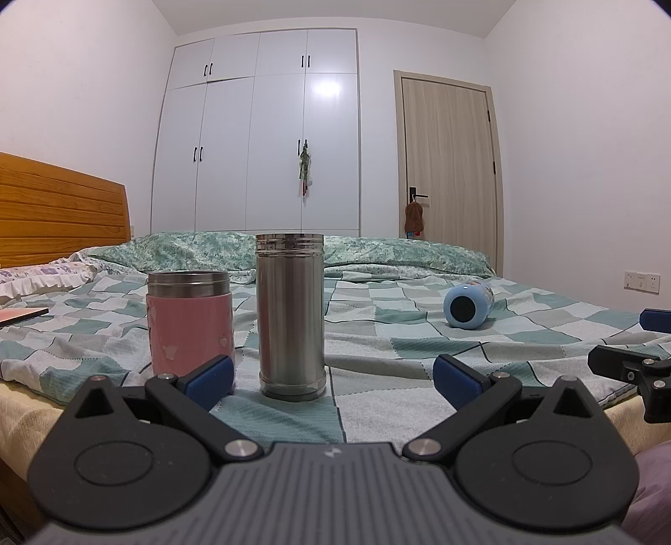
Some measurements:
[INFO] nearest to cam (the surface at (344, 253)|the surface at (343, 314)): The surface at (343, 314).
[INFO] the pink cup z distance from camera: 23 centimetres.
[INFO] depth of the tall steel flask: 25 centimetres.
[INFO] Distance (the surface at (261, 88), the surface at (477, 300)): 244 centimetres.
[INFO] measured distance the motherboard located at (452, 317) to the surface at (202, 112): Not in frame.
